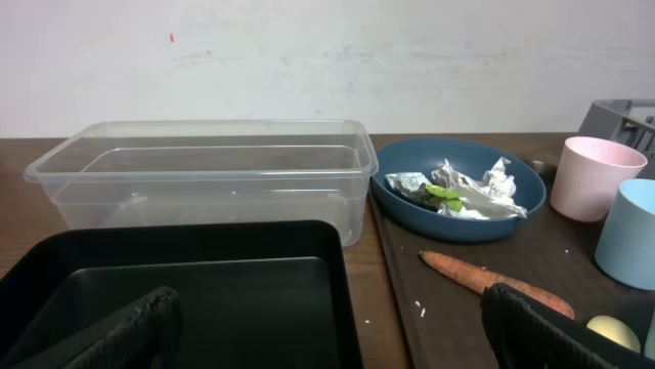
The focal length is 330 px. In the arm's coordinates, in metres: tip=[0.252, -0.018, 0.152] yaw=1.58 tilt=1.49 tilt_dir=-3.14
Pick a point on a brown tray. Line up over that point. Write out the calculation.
Brown tray: pixel (544, 256)
Where the gripper would land: below the image
Error right in the image ~ 0.233 m
Error up in the image ~ 0.194 m
Image right, in the arm's axes = (cos(yaw), sin(yaw)) = (cos(1.58), sin(1.58)) = (-0.009, 1.000)
Image up, in the arm's axes = (-sin(yaw), cos(yaw)) = (-1.000, -0.009)
Move = error right * image right + error up * image up = 0.233 * (-0.009, 1.000) + 0.194 * (-1.000, -0.009) = (-0.196, 0.231) m
Target = tip + move = (0.252, -0.018) + (-0.196, 0.231) = (0.056, 0.213) m
Length of the move = sqrt((-0.196)**2 + 0.231**2) = 0.303 m
Lined up to begin with (within 0.02 m)? 0.303 >= 0.02, so no
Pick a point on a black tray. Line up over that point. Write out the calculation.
Black tray: pixel (256, 275)
Where the gripper would land: below the image
Error right in the image ~ -0.062 m
Error up in the image ~ 0.165 m
Image right, in the arm's axes = (cos(yaw), sin(yaw)) = (cos(1.58), sin(1.58)) = (-0.009, 1.000)
Image up, in the arm's axes = (-sin(yaw), cos(yaw)) = (-1.000, -0.009)
Move = error right * image right + error up * image up = -0.062 * (-0.009, 1.000) + 0.165 * (-1.000, -0.009) = (-0.164, -0.063) m
Target = tip + move = (0.252, -0.018) + (-0.164, -0.063) = (0.088, -0.081) m
Length of the move = sqrt((-0.164)**2 + (-0.063)**2) = 0.176 m
Lined up to begin with (within 0.02 m)? 0.176 >= 0.02, so no
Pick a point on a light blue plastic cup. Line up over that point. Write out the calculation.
Light blue plastic cup: pixel (626, 244)
Where the gripper would land: below the image
Error right in the image ~ 0.274 m
Error up in the image ~ 0.162 m
Image right, in the arm's axes = (cos(yaw), sin(yaw)) = (cos(1.58), sin(1.58)) = (-0.009, 1.000)
Image up, in the arm's axes = (-sin(yaw), cos(yaw)) = (-1.000, -0.009)
Move = error right * image right + error up * image up = 0.274 * (-0.009, 1.000) + 0.162 * (-1.000, -0.009) = (-0.164, 0.273) m
Target = tip + move = (0.252, -0.018) + (-0.164, 0.273) = (0.088, 0.255) m
Length of the move = sqrt((-0.164)**2 + 0.273**2) = 0.318 m
Lined up to begin with (within 0.02 m)? 0.318 >= 0.02, so no
